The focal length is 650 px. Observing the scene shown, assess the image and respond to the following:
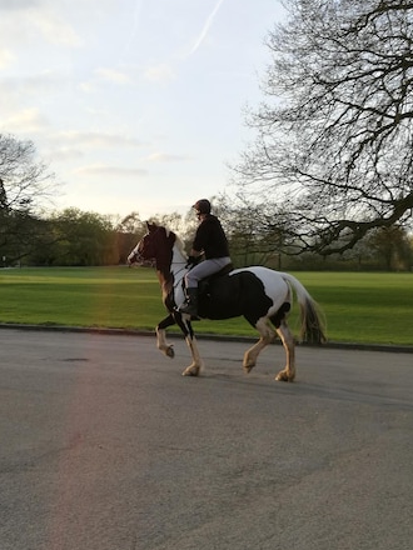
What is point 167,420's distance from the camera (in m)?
6.73

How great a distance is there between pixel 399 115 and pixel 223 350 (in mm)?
15111

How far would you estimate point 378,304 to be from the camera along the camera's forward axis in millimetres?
27856

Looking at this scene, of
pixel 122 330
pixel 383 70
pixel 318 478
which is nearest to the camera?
pixel 318 478

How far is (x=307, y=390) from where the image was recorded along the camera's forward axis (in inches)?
343

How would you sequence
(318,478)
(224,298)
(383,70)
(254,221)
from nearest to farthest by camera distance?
1. (318,478)
2. (224,298)
3. (383,70)
4. (254,221)

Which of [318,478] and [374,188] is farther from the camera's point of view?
[374,188]

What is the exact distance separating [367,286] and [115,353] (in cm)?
3425

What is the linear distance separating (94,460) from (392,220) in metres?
23.1

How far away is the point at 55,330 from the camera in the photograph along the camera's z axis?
54.9 ft

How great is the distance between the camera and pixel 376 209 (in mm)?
26344

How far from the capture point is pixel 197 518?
13.7 feet

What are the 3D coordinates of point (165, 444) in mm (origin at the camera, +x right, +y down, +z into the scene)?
(-369, 1534, 5852)

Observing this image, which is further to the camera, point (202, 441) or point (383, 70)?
point (383, 70)

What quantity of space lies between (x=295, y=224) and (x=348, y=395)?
19846 millimetres

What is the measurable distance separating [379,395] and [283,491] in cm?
413

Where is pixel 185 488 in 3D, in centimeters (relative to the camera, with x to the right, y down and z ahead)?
(-15, 156, 474)

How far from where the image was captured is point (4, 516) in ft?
13.5

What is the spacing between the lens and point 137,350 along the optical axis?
12.8 m

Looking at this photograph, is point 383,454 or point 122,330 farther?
point 122,330

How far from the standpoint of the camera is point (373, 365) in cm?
1139

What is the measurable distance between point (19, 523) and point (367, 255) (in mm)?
30483

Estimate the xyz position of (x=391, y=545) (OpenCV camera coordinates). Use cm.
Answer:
(108, 159, 386)
